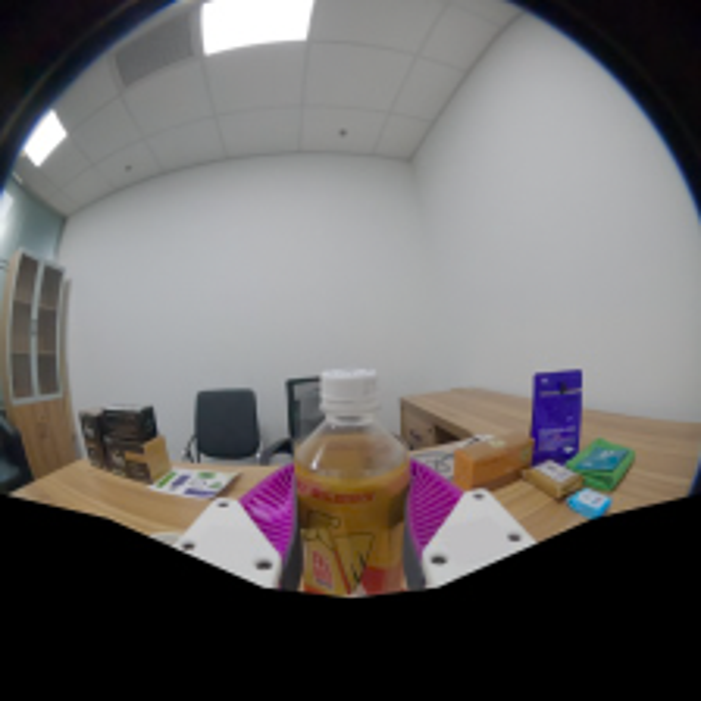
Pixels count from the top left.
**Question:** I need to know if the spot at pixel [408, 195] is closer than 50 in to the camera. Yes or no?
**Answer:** no

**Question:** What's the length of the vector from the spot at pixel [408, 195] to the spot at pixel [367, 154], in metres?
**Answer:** Measured in 3D, the distance from the spot at pixel [408, 195] to the spot at pixel [367, 154] is 0.477 m.

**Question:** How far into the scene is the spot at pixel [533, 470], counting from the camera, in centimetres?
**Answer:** From the lens, the spot at pixel [533, 470] is about 36.3 cm away.

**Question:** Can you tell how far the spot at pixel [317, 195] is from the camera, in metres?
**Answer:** Measured from the camera, the spot at pixel [317, 195] is 1.670 m away.

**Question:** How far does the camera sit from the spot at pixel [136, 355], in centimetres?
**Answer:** The estimated depth of the spot at pixel [136, 355] from the camera is 140.5 cm.

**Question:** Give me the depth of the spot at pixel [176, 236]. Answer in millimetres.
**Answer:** The camera sees the spot at pixel [176, 236] at a depth of 1469 mm.

